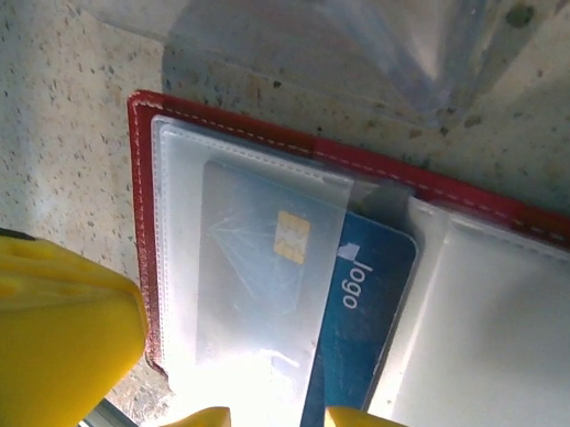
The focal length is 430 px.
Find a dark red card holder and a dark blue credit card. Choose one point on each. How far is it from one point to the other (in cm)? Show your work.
Dark red card holder: pixel (143, 220), depth ≈ 13.5 cm
Dark blue credit card: pixel (363, 319), depth ≈ 9.3 cm
Difference in the image plane ≈ 6.5 cm
Depth difference = 13.5 - 9.3 = 4.2 cm
Distance = sqrt(difference in the image plane^2 + depth difference^2) = sqrt(6.5^2 + 4.2^2) = 7.7 cm
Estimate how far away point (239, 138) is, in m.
0.101
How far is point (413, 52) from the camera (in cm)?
7.6
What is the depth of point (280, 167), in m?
0.090
